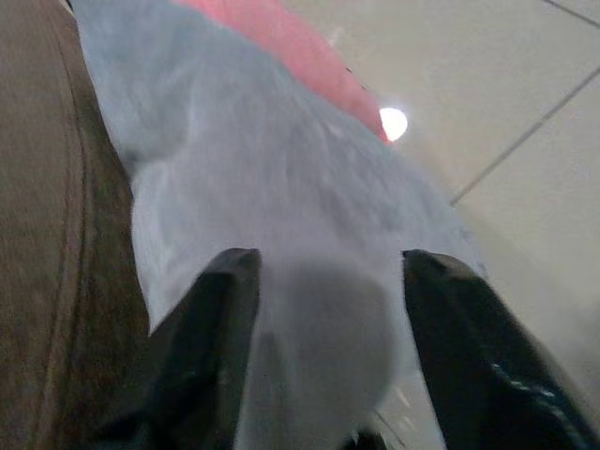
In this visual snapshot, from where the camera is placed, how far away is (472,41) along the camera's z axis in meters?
0.516

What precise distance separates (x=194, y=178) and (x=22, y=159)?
0.263 ft

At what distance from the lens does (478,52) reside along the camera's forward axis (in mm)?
510

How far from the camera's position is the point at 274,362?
0.103 meters

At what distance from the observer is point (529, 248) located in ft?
1.423

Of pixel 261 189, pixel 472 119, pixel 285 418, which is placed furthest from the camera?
pixel 472 119

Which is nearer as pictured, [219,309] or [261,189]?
[219,309]

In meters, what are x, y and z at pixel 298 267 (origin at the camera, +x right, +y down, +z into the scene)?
(-0.002, 0.014, 0.125)

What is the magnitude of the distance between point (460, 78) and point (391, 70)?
92 mm

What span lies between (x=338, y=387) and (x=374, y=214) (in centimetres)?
7.4

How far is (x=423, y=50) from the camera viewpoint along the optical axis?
1.730ft

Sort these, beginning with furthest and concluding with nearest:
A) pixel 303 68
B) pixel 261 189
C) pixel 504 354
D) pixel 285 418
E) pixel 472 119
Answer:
pixel 472 119
pixel 303 68
pixel 261 189
pixel 285 418
pixel 504 354

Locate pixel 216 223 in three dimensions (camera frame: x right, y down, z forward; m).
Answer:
(-0.032, -0.001, 0.141)

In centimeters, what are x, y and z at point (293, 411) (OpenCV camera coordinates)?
(-0.3, 5.0, 10.2)

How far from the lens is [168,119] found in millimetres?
184

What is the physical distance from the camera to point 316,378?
108 mm

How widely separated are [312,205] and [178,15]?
13.9 cm

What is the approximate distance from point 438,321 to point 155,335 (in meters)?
0.056

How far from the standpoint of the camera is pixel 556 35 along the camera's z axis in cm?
49.5

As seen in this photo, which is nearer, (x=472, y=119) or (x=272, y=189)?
(x=272, y=189)

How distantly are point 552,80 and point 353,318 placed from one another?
514mm

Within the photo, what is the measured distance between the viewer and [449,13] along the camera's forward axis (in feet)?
1.754

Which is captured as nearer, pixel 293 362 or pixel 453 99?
pixel 293 362
